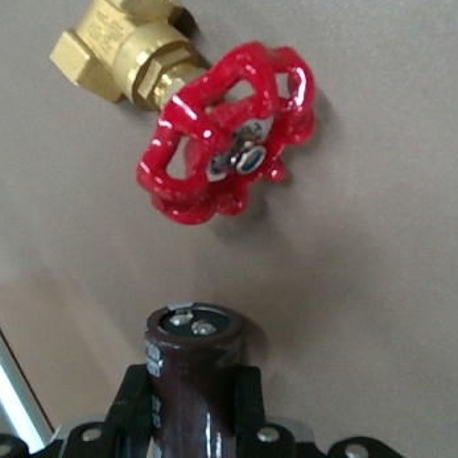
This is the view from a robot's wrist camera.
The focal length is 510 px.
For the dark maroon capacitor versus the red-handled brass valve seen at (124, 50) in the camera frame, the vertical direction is down.
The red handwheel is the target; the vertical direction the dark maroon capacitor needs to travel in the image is up.
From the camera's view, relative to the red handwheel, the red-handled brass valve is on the left.
